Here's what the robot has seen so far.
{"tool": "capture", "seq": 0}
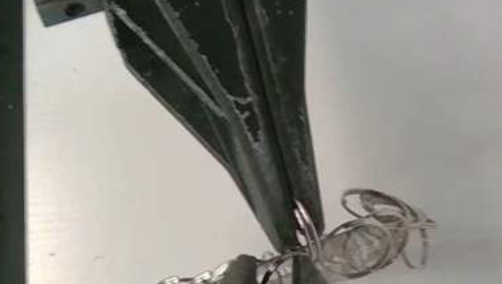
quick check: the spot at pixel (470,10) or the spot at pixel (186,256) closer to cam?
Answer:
The spot at pixel (186,256)
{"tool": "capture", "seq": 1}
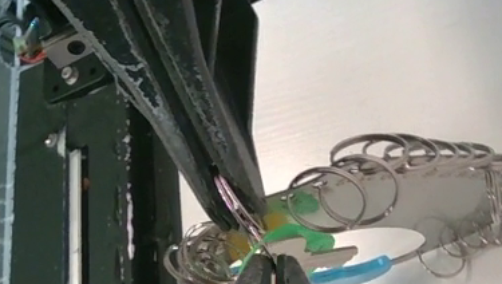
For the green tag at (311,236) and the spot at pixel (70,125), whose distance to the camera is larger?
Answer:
The spot at pixel (70,125)
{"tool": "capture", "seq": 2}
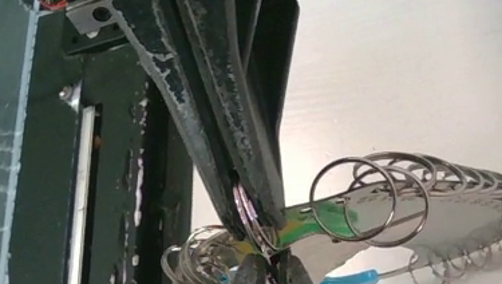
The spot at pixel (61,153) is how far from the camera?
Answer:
43.7 centimetres
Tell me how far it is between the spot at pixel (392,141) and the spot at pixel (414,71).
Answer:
4.2 centimetres
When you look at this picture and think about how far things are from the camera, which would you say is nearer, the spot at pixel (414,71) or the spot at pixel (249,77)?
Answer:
The spot at pixel (249,77)
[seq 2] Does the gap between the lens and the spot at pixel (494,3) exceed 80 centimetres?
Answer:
Nope
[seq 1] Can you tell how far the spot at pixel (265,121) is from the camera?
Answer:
36.9 centimetres
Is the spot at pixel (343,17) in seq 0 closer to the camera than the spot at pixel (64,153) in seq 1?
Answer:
Yep
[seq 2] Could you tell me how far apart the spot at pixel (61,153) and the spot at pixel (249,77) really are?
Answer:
32.4 centimetres
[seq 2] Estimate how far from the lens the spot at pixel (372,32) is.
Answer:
35.0 centimetres
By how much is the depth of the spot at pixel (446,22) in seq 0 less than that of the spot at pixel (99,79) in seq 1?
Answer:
6.3 centimetres
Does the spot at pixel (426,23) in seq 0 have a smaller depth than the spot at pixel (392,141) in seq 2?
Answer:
Nope
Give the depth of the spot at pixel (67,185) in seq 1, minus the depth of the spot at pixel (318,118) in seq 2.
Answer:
9.1 centimetres
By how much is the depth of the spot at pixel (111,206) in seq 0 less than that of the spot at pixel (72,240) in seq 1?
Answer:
8.0 centimetres
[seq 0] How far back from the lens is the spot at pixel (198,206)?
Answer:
34.0 centimetres
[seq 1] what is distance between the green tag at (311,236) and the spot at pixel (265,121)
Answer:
20.7 centimetres
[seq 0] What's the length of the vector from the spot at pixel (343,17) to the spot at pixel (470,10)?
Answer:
8.7 centimetres
